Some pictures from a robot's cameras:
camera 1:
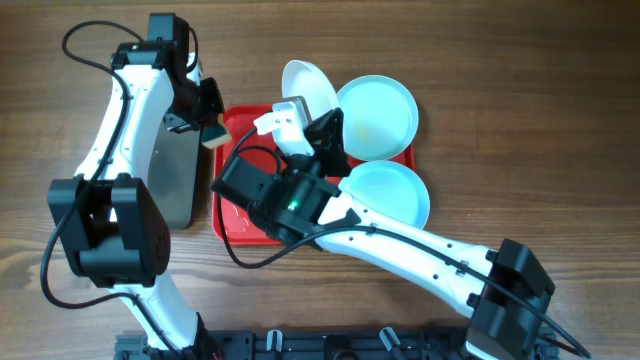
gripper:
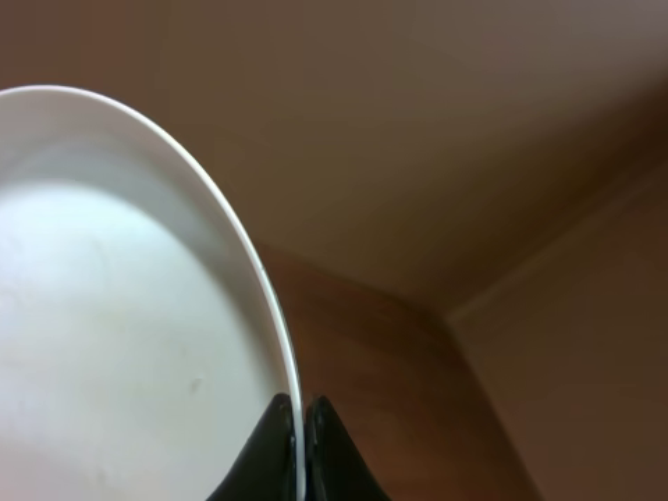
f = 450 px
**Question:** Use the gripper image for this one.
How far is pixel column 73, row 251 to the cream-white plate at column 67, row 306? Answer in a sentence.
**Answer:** Measured in 3D, the distance from pixel column 73, row 251 to the cream-white plate at column 67, row 306 is 1.8 cm.

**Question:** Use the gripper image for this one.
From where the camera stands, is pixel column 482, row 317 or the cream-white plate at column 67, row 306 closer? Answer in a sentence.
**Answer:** Of pixel column 482, row 317 and the cream-white plate at column 67, row 306, the shallower in depth is the cream-white plate at column 67, row 306.

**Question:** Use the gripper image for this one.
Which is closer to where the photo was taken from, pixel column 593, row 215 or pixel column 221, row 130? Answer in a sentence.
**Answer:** Of pixel column 593, row 215 and pixel column 221, row 130, the lower depth value goes to pixel column 221, row 130.

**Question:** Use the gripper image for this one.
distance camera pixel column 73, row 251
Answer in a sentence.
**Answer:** The camera is separated from pixel column 73, row 251 by 13.5 cm.

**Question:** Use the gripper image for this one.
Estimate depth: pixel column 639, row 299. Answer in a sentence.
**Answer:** Along the camera's viewing axis, pixel column 639, row 299 is 75.7 cm out.

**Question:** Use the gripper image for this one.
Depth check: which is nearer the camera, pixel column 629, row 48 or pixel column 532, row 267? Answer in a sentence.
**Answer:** Between pixel column 532, row 267 and pixel column 629, row 48, the nearer to the camera turns out to be pixel column 629, row 48.

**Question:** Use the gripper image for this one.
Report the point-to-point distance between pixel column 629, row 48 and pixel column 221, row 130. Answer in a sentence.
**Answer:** The distance separating pixel column 629, row 48 and pixel column 221, row 130 is roughly 52.8 cm.

